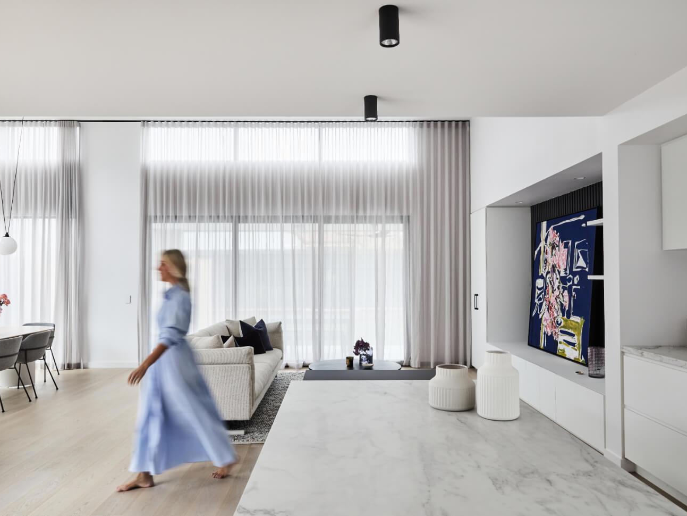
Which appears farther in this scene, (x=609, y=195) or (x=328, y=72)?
(x=609, y=195)

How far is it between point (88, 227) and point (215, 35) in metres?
5.48

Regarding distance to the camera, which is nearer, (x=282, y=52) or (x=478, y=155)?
(x=282, y=52)

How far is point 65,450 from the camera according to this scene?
3671mm

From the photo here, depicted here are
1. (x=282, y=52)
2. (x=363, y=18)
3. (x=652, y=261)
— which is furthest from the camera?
(x=652, y=261)

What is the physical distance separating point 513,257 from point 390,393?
4.39 meters

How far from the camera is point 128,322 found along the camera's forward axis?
671 cm

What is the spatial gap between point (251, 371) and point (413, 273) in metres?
3.37

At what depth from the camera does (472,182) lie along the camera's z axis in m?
6.56

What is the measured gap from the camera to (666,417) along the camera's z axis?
2.70 metres

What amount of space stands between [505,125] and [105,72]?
4.04m

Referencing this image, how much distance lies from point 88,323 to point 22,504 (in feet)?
14.0

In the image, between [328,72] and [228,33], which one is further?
[328,72]

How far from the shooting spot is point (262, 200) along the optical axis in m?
6.66

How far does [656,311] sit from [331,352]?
14.2ft

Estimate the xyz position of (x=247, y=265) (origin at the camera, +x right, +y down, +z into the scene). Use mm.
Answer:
(-1345, 108, 6634)

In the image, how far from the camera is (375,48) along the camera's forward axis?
2.33 meters

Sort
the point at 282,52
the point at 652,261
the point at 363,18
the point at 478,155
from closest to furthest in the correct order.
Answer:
1. the point at 363,18
2. the point at 282,52
3. the point at 652,261
4. the point at 478,155

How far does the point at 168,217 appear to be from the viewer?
6.66 m

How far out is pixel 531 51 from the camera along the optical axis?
2.36 metres

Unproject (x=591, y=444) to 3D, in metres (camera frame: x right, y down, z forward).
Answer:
(1.83, 1.37, 3.44)

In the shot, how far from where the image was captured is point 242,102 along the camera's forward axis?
3.21 m

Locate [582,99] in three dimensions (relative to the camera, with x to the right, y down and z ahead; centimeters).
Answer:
(153, -102, 300)
